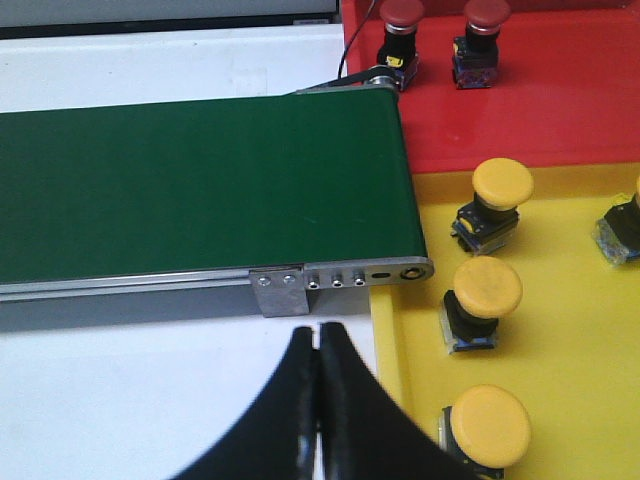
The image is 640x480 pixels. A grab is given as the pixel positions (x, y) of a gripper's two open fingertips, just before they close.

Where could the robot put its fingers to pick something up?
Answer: [[432, 281], [525, 331]]

